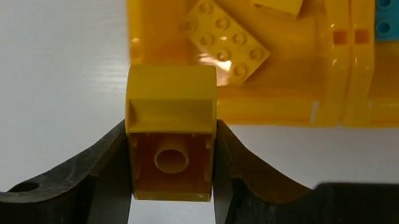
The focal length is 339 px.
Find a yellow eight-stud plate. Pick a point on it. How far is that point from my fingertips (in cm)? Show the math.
Where the fingertips would meet: pixel (173, 127), depth ≈ 14.9 cm
Yellow eight-stud plate: pixel (226, 39), depth ≈ 23.6 cm
Forward = object depth − fingertip depth = 23.6 − 14.9 = 8.7 cm
Right of the fingertips ≈ 3.4 cm
Down from the fingertips ≈ -5.1 cm
Straight-line distance = √(forward² + right² + down²) = √(8.7² + 3.4² + (-5.1)²) = 10.6 cm
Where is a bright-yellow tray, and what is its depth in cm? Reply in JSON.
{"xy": [282, 112], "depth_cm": 21.3}
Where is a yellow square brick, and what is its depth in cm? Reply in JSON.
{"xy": [171, 142], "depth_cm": 12.2}
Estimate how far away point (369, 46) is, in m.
0.160
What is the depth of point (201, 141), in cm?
12.5
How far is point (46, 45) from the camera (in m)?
0.303
